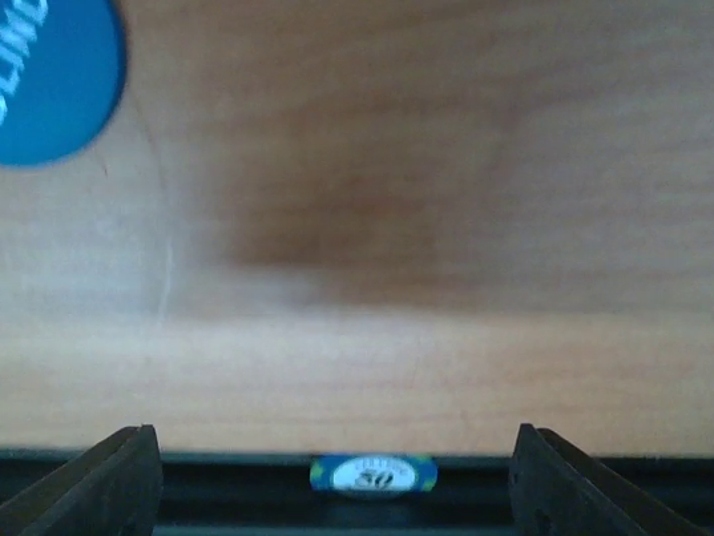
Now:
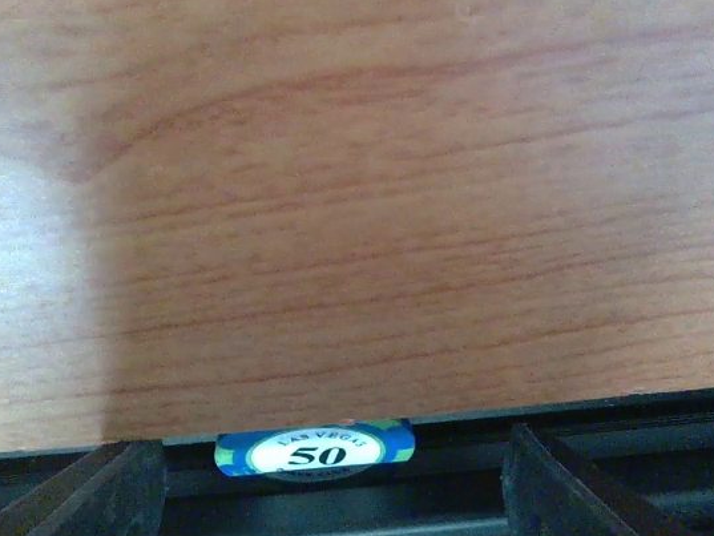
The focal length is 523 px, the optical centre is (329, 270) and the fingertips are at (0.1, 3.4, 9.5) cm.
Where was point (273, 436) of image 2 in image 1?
[351, 461]
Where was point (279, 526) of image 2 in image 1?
[339, 523]
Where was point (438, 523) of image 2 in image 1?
[447, 528]
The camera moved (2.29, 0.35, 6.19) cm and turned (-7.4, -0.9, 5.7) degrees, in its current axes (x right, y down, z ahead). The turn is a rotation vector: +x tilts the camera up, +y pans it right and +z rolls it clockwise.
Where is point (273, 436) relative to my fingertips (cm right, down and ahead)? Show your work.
In image 1: (351, 461)
Lens distortion: small
Corrected for the turn = (351, 461) rotated by (7.4, 0.9, -5.7) degrees = (373, 384)
Disparity in x = 373 - 273 = 100 px
Pixels from centre = 373 - 329 = 44 px
Depth = (focal length · move right - pixels from centre · move ahead) / disparity = (523 · 2.29 - 44 · 6.19) / 100 = (1197.67 - 272.36) / 100 = 925.31 / 100 = 9.3 cm
Right of the camera = (x - centre x) · depth / focal length = (273 - 329) · 9.3 / 523 = -1.0 cm
Down from the camera = (y - centre y) · depth / focal length = (436 - 270) · 9.3 / 523 = 3.0 cm
Offset = (right, down, depth) - fingertips = (-1.0, 3.0, 9.3) - (0.1, 3.4, 9.5) = (-1.1, -0.4, -0.2) cm
Would the fingertips close on that exact spot? yes
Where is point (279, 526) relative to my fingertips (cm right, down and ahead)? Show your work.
In image 1: (339, 523)
Lens distortion: small
Corrected for the turn = (339, 523) rotated by (7.4, 0.9, -5.7) degrees = (367, 442)
Disparity in x = 367 - 279 = 88 px
Pixels from centre = 367 - 329 = 38 px
Depth = (focal length · move right - pixels from centre · move ahead) / disparity = (523 · 2.29 - 38 · 6.19) / 88 = (1197.67 - 235.22) / 88 = 962.45 / 88 = 10.9 cm
Right of the camera = (x - centre x) · depth / focal length = (279 - 329) · 10.9 / 523 = -1.0 cm
Down from the camera = (y - centre y) · depth / focal length = (526 - 270) · 10.9 / 523 = 5.3 cm
Offset = (right, down, depth) - fingertips = (-1.0, 5.3, 10.9) - (0.1, 3.4, 9.5) = (-1.1, 1.9, 1.4) cm
Would the fingertips close on that exact spot? no
